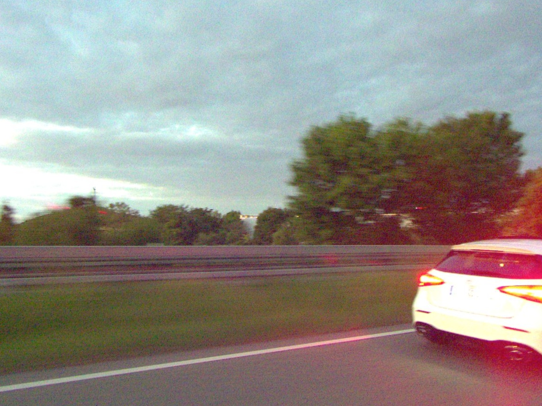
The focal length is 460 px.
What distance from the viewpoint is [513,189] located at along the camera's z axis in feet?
121

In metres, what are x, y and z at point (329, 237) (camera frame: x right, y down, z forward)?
(3.66, 2.14, 29.72)

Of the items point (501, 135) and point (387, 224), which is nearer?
point (387, 224)

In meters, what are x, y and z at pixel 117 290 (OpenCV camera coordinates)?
(-2.52, 1.38, 7.28)

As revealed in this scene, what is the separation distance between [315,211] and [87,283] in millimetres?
23534

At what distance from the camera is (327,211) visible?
30425 millimetres

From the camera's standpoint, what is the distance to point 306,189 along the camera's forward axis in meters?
29.9

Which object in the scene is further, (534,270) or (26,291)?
(26,291)

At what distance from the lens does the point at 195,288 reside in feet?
26.3

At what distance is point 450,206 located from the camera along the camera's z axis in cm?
3541

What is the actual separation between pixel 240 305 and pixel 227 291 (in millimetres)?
1825

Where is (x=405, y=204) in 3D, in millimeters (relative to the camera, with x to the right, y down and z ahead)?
(10043, 161, 36426)

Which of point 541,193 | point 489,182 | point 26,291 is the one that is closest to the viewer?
point 26,291

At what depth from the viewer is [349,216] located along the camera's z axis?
99.0 feet

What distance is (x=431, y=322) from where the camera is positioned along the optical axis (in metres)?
4.61

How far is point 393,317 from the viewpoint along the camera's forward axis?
4909 mm

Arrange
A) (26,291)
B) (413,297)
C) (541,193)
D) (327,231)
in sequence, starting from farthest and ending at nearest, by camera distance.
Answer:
(541,193), (327,231), (26,291), (413,297)

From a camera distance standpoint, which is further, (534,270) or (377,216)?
(377,216)

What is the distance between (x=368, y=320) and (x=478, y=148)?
108ft

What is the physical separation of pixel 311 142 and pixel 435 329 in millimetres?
25845

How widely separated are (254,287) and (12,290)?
4.32 metres

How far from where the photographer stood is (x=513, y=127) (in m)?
36.1

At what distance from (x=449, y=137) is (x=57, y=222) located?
28.2m
